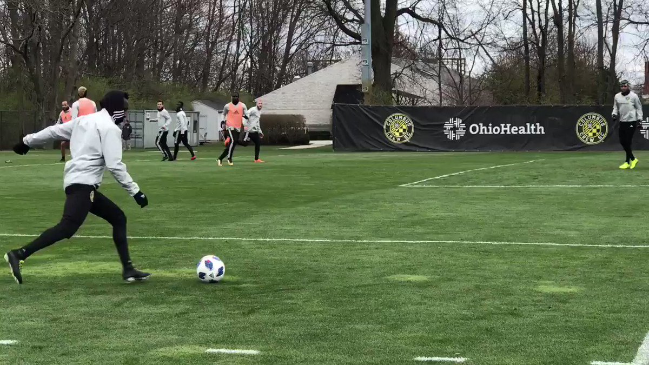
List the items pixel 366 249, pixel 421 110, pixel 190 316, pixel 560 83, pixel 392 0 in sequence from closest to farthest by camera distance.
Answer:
pixel 190 316 → pixel 366 249 → pixel 421 110 → pixel 392 0 → pixel 560 83

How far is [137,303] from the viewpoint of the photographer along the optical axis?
22.3 feet

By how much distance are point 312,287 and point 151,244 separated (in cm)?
313

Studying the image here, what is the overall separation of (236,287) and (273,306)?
84cm

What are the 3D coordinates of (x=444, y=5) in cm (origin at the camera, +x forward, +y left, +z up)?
(4394, -557, 824)

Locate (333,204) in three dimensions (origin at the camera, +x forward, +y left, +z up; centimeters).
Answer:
(1420, -14, -32)

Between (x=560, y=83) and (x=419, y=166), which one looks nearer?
(x=419, y=166)

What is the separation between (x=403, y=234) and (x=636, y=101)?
1165 centimetres

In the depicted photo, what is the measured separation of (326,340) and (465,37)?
4063 centimetres

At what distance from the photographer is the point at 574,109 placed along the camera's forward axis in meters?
33.4

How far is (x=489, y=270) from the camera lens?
813 centimetres

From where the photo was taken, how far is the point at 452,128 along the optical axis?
1359 inches

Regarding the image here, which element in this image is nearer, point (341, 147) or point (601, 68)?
point (341, 147)

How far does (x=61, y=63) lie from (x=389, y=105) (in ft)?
74.6

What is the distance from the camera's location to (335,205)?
14.0 meters

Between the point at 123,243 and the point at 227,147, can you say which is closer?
the point at 123,243

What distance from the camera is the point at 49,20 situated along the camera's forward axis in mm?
42406

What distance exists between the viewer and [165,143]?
1093 inches

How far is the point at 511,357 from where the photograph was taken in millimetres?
5195

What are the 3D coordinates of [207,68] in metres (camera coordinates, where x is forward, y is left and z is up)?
(68.88, 8.49, 8.31)

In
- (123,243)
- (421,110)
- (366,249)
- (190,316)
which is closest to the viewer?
(190,316)

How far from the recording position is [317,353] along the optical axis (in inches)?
209

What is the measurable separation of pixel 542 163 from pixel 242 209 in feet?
41.5
